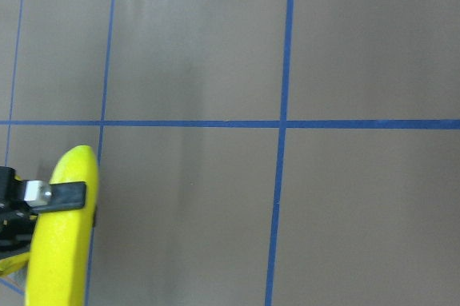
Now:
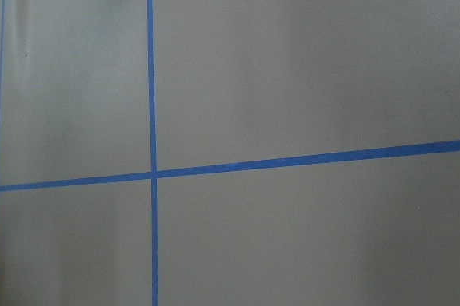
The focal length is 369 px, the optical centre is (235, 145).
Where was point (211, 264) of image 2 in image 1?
[345, 222]
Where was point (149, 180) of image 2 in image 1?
[277, 129]
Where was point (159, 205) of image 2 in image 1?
[287, 156]
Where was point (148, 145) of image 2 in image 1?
[279, 92]
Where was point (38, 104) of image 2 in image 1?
[153, 41]
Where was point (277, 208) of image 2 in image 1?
[435, 173]
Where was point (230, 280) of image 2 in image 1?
[366, 242]
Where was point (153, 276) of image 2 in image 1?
[274, 226]
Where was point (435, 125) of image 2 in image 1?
out of view
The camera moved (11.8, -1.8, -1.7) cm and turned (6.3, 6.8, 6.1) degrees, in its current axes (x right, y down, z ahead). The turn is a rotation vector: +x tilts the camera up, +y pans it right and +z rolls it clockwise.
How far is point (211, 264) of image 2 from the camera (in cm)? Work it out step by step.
Match in image 1: (345, 222)
Lens distortion: small
Without the rotation = (345, 222) rotated by (-6.3, -6.8, -6.1) degrees = (311, 253)
Parallax in x = 311 - 211 = 100 px
Pixels from centre = 311 - 235 = 76 px
Depth = (focal length · move right - pixels from centre · move ahead) / parallax = (369 · 11.8 - 76 · (-1.7)) / 100 = (4354.2 - (-129.2)) / 100 = 4483.4 / 100 = 44.8 cm
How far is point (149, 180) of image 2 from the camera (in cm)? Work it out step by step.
Match in image 1: (277, 129)
Lens distortion: small
Without the rotation = (277, 129) rotated by (-6.3, -6.8, -6.1) degrees = (233, 168)
Parallax in x = 233 - 149 = 84 px
Pixels from centre = 233 - 235 = -2 px
Depth = (focal length · move right - pixels from centre · move ahead) / parallax = (369 · 11.8 - (-2) · (-1.7)) / 84 = (4354.2 - 3.4) / 84 = 4350.8 / 84 = 51.8 cm
